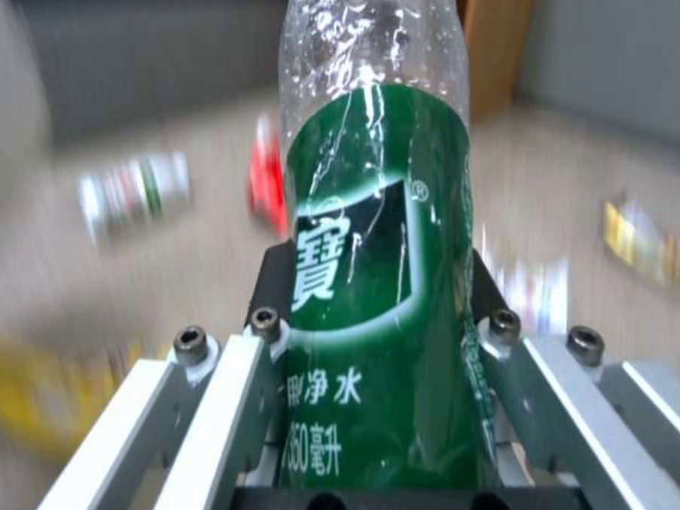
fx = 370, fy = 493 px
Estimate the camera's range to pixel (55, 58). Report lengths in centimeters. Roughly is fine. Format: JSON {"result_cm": 58}
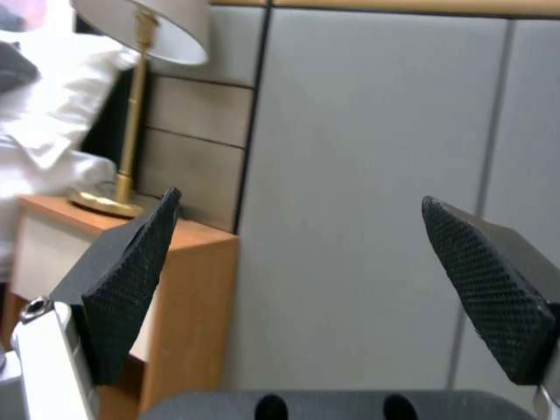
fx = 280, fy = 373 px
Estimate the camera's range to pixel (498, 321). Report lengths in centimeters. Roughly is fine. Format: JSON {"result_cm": 8}
